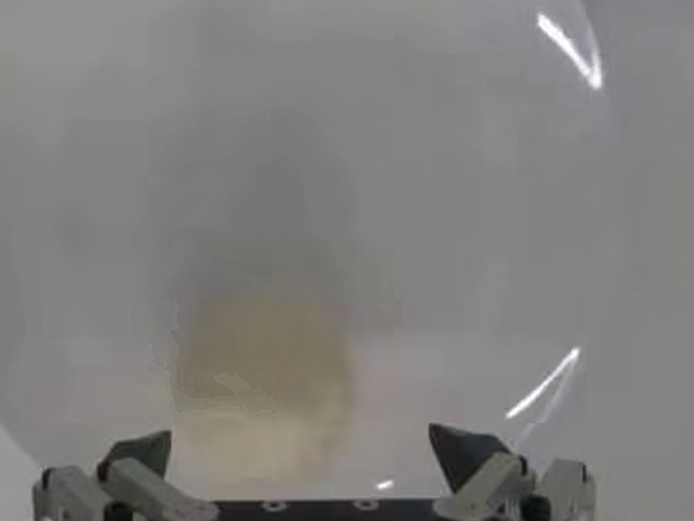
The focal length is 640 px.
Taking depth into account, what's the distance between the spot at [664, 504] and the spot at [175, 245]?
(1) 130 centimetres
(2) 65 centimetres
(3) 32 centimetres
(3) 32 centimetres

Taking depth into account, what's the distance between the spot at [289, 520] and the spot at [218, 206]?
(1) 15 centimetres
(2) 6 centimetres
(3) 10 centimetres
(1) 15 centimetres

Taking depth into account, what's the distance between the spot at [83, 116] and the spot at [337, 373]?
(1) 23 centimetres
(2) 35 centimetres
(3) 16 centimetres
(3) 16 centimetres

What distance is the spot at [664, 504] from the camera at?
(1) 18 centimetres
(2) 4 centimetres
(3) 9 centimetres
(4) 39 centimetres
(4) 39 centimetres

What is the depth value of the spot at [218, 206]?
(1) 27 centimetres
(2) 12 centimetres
(1) 27 centimetres

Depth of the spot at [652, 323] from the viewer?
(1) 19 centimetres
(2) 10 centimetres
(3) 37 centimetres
(3) 37 centimetres

